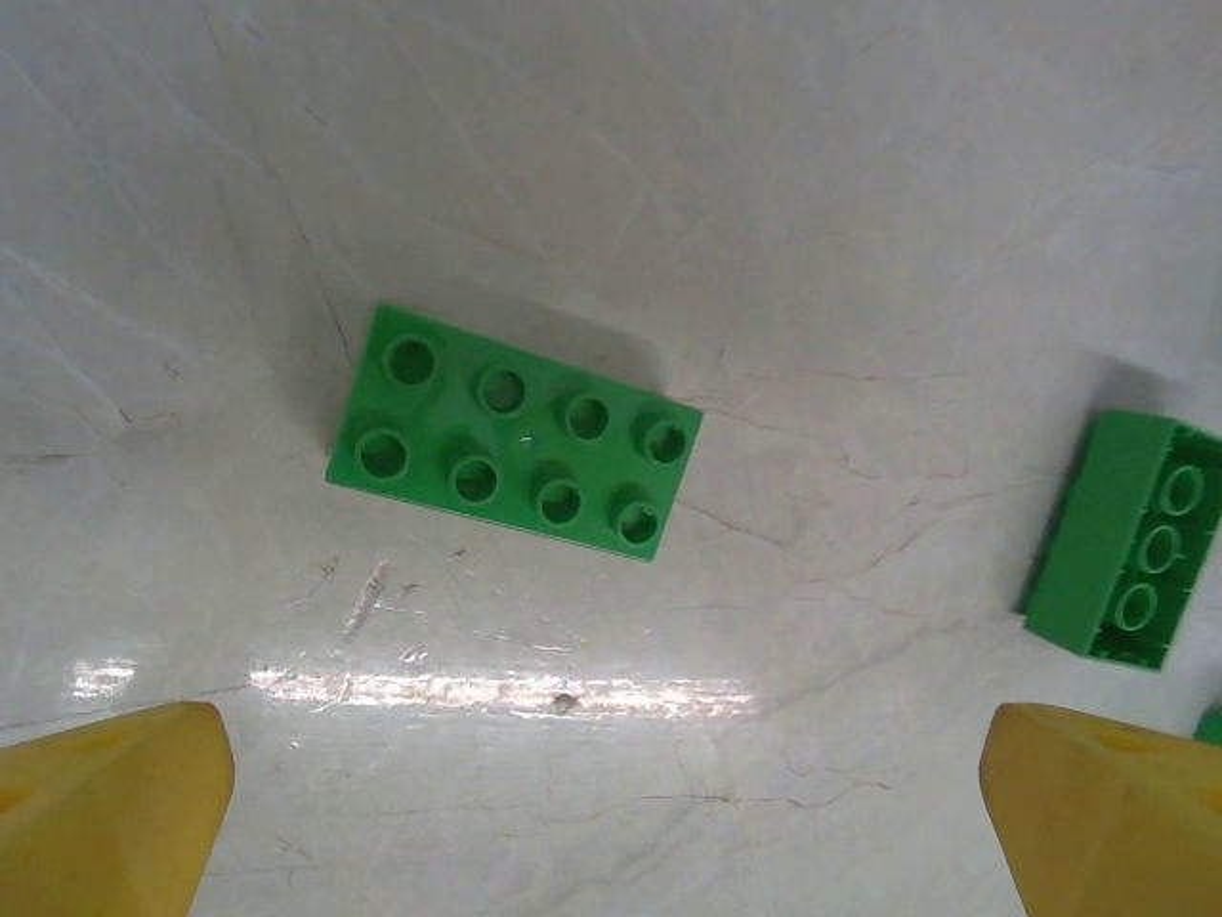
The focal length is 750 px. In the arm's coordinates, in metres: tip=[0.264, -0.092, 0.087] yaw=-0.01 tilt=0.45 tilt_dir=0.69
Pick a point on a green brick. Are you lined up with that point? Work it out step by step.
Green brick: pixel (512, 455)
Where the gripper would land: (488, 577)
Offset right in the picture ≈ 0.002 m
Offset up in the picture ≈ 0.029 m
Picture right, in the arm's axes = (cos(yaw), sin(yaw)) = (cos(-0.01), sin(-0.01)) = (1.000, -0.010)
Picture up, in the arm's axes = (-sin(yaw), cos(yaw)) = (0.010, 1.000)
Move = offset right × picture right + offset up × picture up = 0.002 × (1.000, -0.010) + 0.029 × (0.010, 1.000) = (0.002, 0.029) m
New position = tip + move = (0.264, -0.092) + (0.002, 0.029) = (0.266, -0.063) m
Distance to move = √(0.002² + 0.029²) = 0.029 m
Lined up (within 0.02 m)? 0.029 ≥ 0.02, so no
